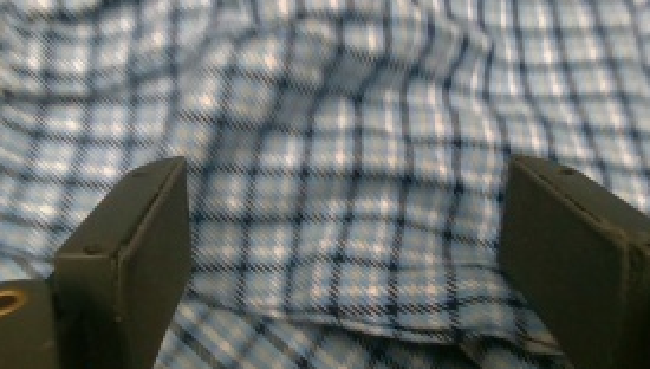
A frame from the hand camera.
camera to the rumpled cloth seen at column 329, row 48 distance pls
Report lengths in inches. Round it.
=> About 5in
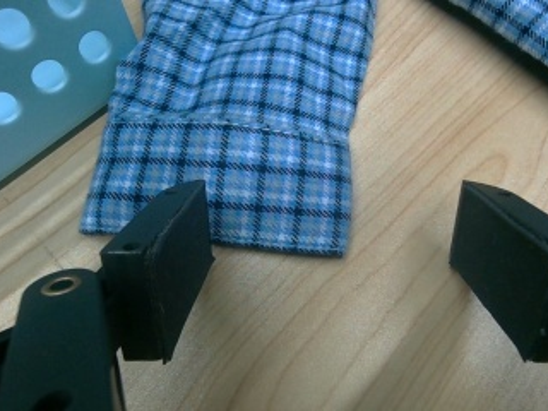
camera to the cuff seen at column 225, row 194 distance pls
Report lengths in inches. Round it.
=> About 4in
